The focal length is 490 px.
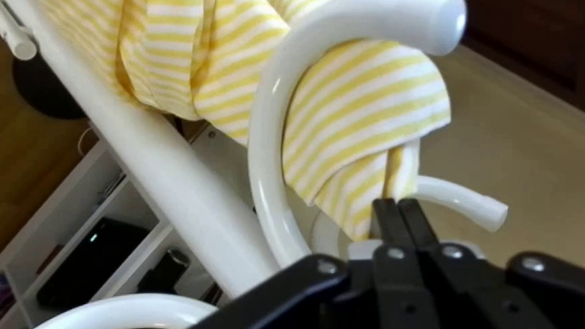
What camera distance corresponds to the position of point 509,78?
137.1cm

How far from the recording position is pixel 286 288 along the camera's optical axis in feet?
0.36

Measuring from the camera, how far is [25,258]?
68.81 inches

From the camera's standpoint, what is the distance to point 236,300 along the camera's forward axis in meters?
0.11

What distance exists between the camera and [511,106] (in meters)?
1.36

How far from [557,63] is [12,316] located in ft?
5.80

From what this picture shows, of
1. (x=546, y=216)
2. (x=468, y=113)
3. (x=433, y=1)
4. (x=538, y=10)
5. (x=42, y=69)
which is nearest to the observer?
(x=433, y=1)

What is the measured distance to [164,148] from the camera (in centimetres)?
29.7

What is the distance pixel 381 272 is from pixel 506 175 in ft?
4.23

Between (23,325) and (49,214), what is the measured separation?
36.3cm

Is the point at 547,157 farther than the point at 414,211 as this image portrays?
Yes

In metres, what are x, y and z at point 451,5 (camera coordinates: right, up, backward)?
(0.046, 0.046, -0.141)

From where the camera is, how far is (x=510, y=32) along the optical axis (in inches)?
48.36

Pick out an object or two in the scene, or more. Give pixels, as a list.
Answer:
- towel (240, 50)

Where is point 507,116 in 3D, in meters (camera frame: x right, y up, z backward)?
(0.597, 0.134, -1.355)

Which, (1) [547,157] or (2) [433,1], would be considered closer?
(2) [433,1]

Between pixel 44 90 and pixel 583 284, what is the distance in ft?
5.61

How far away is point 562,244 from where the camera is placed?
1.16m
